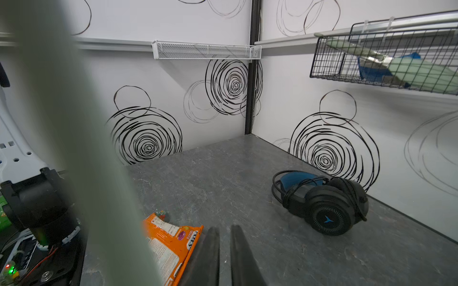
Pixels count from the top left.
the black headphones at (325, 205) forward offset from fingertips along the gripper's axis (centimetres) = 18.3
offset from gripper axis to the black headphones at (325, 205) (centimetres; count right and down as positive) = [+21.8, +17.9]
